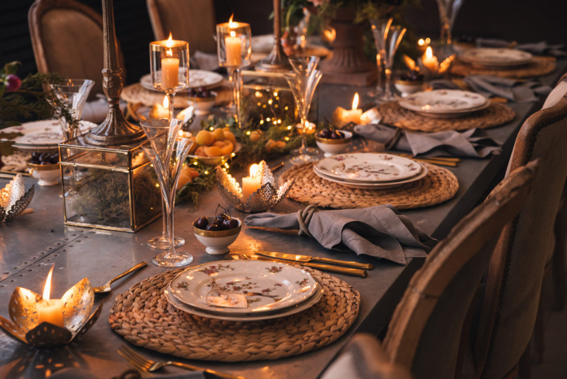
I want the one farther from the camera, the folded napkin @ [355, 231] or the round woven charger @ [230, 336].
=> folded napkin
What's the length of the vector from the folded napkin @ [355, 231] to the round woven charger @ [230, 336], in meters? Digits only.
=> 0.391
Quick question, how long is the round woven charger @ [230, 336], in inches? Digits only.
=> 14.0
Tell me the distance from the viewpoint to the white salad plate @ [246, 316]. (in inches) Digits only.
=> 54.4
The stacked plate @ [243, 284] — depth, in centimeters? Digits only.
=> 148.1
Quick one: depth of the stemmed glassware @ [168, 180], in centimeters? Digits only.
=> 159.5
